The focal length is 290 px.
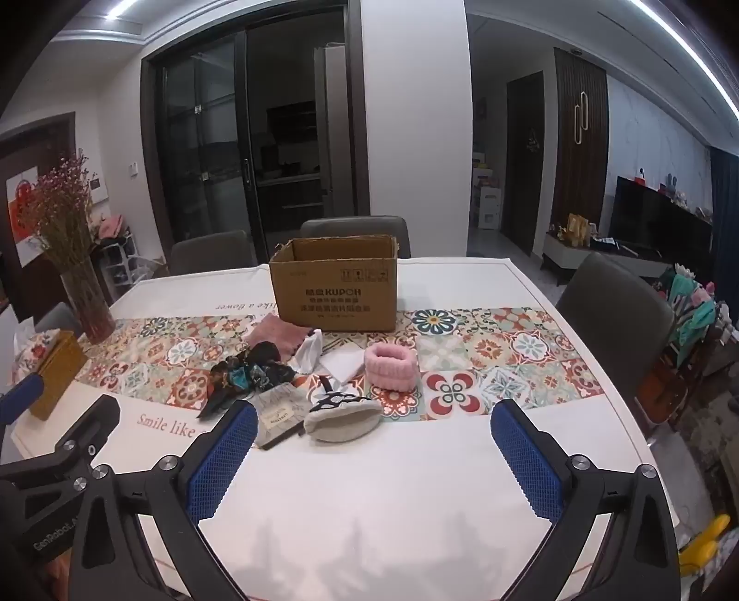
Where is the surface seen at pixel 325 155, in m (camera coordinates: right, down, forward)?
(-0.317, -1.058, 1.618)

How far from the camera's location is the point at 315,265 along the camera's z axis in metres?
0.482

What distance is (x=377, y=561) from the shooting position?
22.3 cm

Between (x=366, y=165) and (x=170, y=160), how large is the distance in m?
1.433

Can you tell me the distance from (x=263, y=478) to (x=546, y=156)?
314.8 cm

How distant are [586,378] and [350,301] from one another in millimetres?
468

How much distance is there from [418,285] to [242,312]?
447mm

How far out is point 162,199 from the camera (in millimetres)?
1520

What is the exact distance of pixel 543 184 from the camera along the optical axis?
7.484 ft

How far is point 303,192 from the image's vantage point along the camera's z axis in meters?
3.302

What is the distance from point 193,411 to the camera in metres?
0.393

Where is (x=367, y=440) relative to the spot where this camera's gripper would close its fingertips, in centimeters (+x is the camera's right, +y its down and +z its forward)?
(-1.0, 12.8, 23.1)

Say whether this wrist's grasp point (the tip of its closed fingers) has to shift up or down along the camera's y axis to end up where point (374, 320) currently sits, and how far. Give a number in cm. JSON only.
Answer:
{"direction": "up", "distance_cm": 3.3}

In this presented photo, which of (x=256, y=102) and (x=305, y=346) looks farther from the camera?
(x=256, y=102)

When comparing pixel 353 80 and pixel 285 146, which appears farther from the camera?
pixel 285 146

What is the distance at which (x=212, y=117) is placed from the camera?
1274mm

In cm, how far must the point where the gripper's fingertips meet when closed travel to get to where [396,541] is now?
23.8

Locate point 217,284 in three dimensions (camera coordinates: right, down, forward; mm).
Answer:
(-497, -109, 802)

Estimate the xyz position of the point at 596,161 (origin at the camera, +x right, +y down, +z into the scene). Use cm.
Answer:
(213.0, -150.7, 179.0)

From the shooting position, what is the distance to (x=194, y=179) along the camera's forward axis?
1.511 metres

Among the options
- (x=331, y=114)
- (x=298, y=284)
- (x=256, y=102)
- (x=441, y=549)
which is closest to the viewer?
(x=441, y=549)

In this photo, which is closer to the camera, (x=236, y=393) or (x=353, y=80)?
(x=236, y=393)

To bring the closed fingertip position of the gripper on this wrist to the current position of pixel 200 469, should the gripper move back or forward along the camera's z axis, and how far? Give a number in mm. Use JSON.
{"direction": "back", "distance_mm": 67}

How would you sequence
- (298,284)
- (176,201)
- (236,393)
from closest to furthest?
(236,393) → (298,284) → (176,201)

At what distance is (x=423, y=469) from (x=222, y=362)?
392mm

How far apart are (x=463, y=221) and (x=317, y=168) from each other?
2619 mm

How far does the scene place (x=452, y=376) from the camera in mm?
451
